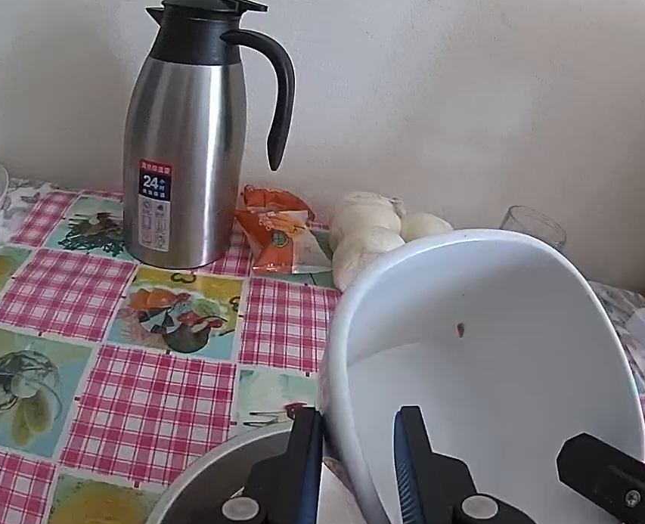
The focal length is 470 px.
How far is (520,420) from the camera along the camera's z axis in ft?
0.527

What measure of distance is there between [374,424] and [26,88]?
0.637 meters

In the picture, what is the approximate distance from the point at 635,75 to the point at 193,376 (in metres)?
0.693

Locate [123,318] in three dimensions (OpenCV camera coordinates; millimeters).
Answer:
(-185, 49, 400)

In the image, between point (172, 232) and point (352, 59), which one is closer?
point (172, 232)

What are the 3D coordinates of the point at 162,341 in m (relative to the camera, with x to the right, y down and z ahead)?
(-0.142, 0.068, 0.390)

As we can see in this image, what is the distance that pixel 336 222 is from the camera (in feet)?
1.731

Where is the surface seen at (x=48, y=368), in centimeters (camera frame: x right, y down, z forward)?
(-23.3, 8.4, 33.4)

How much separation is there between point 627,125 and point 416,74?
34.2 centimetres

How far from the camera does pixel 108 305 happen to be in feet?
1.346

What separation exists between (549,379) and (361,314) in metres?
0.083

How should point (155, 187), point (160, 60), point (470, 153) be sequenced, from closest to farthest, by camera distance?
point (160, 60), point (155, 187), point (470, 153)

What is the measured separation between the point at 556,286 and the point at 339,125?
1.545ft

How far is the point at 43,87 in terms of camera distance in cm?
51.9

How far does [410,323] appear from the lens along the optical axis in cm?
16.2

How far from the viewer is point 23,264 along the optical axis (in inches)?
16.93

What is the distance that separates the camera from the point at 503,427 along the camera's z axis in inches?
6.45

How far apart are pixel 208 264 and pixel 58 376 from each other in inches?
8.36

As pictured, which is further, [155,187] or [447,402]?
[155,187]

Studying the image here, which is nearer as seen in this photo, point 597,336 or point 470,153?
point 597,336

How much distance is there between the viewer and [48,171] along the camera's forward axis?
57.9 centimetres

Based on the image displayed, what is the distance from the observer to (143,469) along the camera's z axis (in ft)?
0.940

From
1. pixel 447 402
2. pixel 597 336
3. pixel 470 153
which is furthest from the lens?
pixel 470 153
